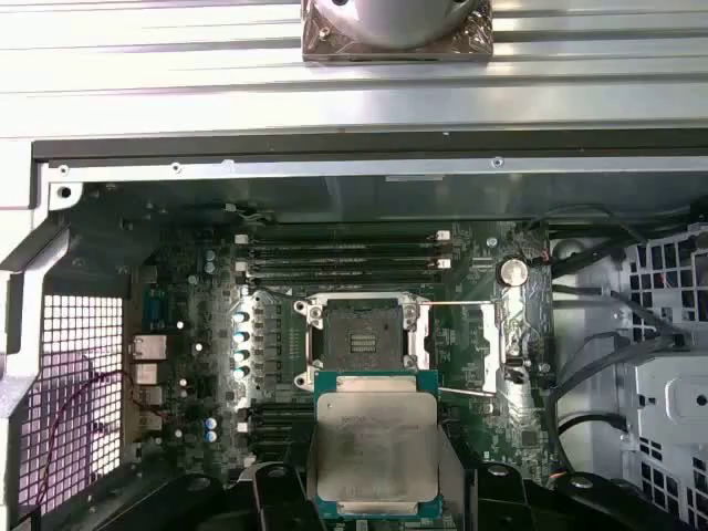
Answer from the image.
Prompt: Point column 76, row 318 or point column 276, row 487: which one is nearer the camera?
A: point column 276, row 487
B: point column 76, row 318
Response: A

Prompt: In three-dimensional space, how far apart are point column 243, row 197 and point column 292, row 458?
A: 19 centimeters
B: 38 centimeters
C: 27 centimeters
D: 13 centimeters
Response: A

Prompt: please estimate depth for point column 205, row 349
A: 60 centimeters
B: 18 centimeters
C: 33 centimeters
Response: C

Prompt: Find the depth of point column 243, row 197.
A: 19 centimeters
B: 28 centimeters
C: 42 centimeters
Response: B

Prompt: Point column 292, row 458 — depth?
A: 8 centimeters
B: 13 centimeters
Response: B

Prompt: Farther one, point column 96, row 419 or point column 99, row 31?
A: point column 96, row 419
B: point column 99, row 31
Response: B

